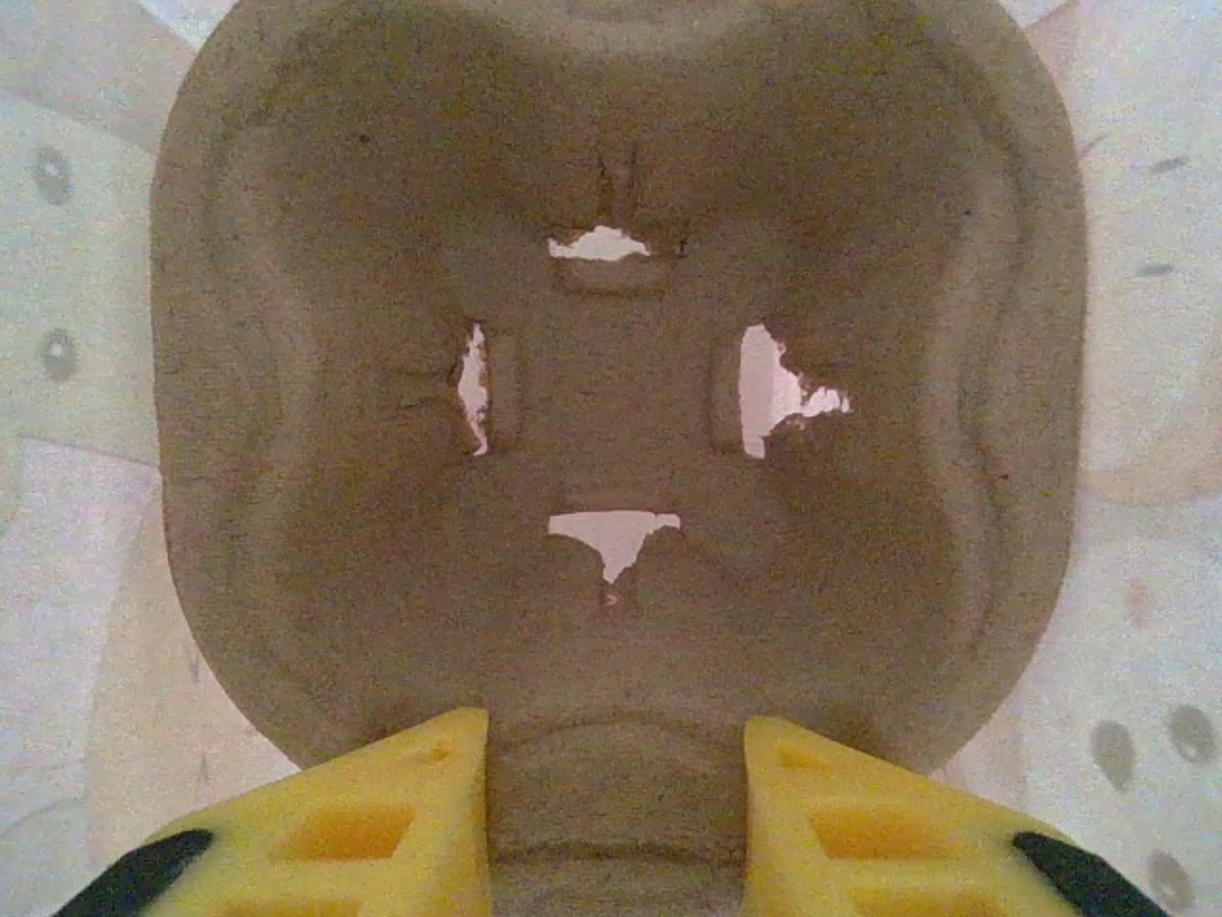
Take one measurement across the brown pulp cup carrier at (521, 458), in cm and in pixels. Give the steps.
Actual span ≈ 10.5 cm
Endpoints: (161, 458), (1077, 458)
Span in the image = 1077 - 161 = 916 px
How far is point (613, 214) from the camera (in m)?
0.114
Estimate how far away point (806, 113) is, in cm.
9.6
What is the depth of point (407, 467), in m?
0.107
